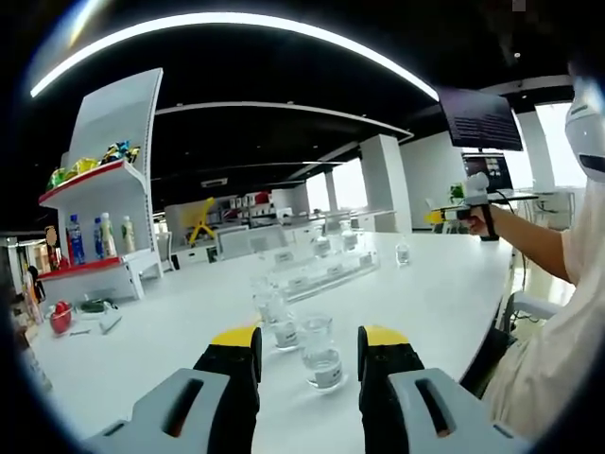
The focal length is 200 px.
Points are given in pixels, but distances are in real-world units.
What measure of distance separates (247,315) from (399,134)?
17.947ft

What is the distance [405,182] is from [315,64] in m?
3.550

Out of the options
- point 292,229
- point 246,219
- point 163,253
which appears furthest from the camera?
point 246,219

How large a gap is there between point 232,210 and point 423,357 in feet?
18.709

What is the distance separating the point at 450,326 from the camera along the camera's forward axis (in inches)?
8.90

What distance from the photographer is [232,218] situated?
541.2 cm

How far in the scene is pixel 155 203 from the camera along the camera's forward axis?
5.036 meters

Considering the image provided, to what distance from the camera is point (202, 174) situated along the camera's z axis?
486.0cm

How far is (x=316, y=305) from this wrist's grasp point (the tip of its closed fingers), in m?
0.319

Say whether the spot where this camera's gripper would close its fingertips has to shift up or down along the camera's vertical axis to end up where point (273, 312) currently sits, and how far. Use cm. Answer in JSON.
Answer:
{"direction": "down", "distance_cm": 6.9}

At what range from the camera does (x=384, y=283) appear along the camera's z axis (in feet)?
1.537

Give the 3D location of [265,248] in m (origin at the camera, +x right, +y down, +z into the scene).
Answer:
(-0.298, 0.118, 1.339)

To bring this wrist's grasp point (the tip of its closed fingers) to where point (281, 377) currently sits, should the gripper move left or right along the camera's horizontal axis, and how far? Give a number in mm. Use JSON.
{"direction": "left", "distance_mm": 33}

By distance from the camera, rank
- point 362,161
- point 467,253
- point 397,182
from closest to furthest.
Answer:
point 467,253, point 397,182, point 362,161

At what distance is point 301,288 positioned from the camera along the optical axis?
1.540ft

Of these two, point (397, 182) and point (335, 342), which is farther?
point (397, 182)

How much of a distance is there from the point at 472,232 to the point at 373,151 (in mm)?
4642

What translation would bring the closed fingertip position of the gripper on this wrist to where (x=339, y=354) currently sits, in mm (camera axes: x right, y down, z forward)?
(47, 126, 121)

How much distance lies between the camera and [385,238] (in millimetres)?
1043

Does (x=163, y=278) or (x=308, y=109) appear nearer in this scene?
(x=163, y=278)

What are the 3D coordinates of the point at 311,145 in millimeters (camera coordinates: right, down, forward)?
(65, -2148, 4702)

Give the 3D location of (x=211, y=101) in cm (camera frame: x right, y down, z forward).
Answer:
(-138.7, -183.5, 215.8)

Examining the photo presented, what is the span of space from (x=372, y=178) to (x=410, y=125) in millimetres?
1709

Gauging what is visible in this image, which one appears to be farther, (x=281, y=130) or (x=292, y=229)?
(x=281, y=130)

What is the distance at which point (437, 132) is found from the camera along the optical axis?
4.033 metres

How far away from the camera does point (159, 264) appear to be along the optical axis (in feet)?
2.723

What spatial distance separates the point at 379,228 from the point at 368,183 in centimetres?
122.7
